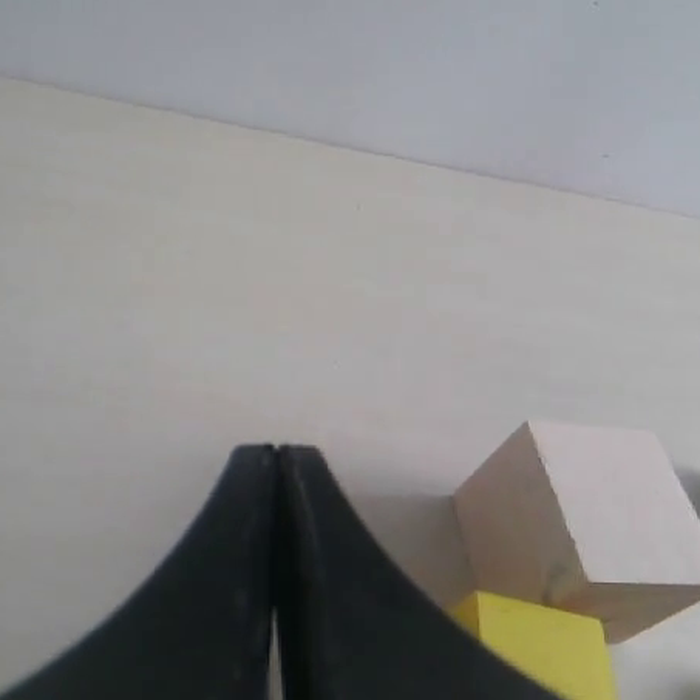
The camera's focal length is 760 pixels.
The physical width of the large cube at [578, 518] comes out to 11 centimeters.
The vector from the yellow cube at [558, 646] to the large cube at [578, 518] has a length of 5 centimeters.
